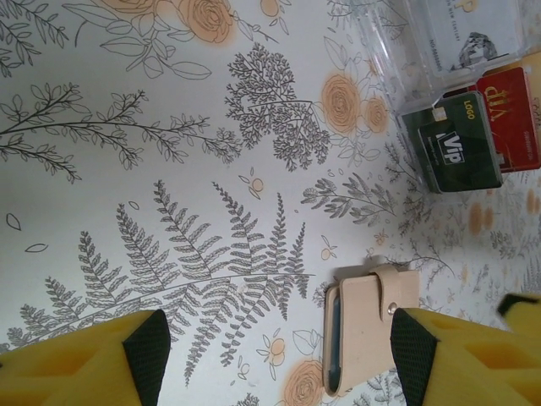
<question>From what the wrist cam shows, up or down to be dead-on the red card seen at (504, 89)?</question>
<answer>up</answer>
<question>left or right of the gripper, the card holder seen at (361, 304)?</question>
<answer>right</answer>
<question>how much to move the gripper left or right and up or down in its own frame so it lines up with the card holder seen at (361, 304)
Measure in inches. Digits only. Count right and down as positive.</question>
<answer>(2.4, 3.7)</answer>
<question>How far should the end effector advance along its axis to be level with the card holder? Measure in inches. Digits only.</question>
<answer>4.3</answer>
